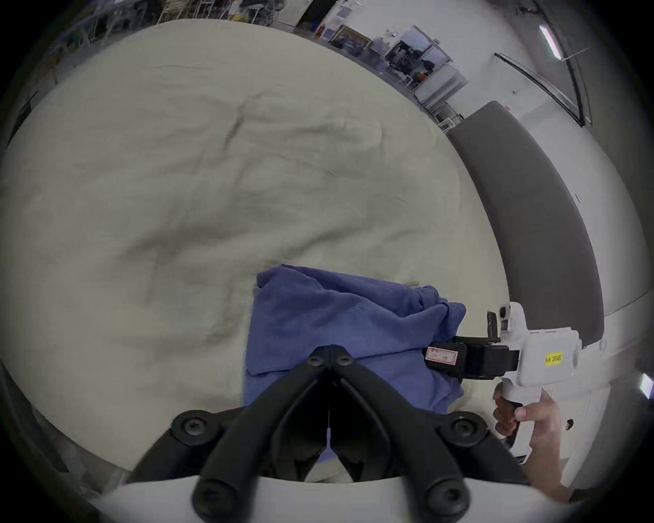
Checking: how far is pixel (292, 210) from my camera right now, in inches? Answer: 7.5 in.
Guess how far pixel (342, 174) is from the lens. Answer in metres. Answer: 0.249 m.
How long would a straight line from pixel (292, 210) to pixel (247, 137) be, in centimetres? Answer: 11.4 cm.
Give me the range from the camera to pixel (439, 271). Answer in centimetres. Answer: 30.4 cm.
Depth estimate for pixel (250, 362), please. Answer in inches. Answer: 5.2 in.
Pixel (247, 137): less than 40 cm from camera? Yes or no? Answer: Yes.
